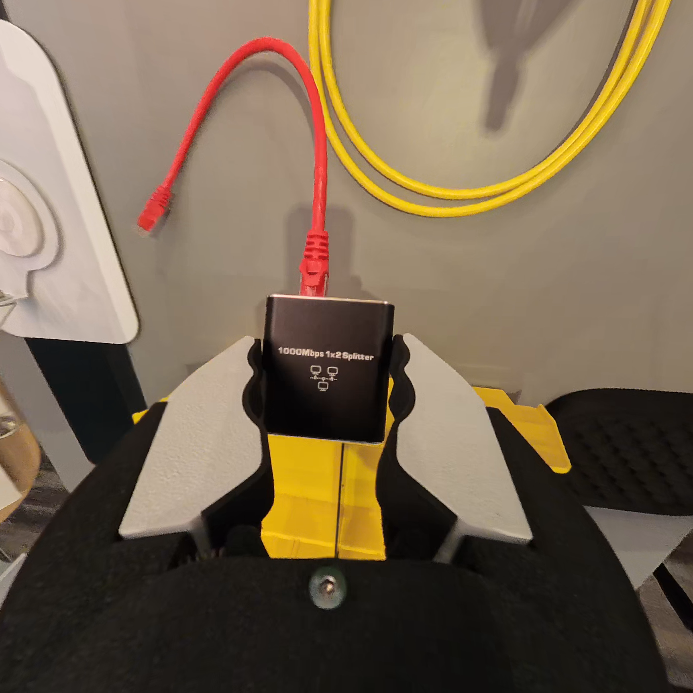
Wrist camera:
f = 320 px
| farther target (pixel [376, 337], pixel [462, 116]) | Pixel [462, 116]. |
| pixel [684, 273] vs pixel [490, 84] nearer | Pixel [490, 84]. |
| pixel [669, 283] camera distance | 0.237 m. |
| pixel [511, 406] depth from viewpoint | 0.260 m. |
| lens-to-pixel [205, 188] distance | 0.239 m. |
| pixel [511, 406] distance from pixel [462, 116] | 0.203 m. |
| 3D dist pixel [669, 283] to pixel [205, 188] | 0.334 m. |
